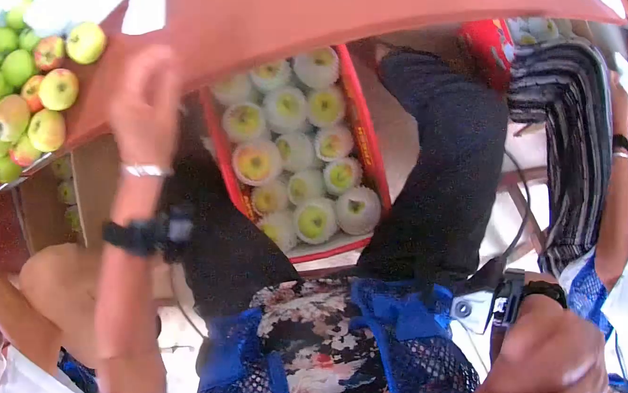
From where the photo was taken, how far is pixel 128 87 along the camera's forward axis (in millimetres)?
204

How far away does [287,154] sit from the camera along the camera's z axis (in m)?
0.55

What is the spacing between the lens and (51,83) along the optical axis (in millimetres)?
243

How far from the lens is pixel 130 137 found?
0.702 feet

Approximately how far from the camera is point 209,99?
471 mm

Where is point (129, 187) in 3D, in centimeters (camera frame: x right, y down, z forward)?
(-16.1, -0.7, 21.8)

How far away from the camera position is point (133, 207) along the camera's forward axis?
0.22m

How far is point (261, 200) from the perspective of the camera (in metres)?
0.56

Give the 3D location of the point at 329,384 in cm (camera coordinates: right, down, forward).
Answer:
(2.0, 15.3, 20.1)

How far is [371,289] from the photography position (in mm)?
338

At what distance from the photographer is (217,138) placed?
48.1cm
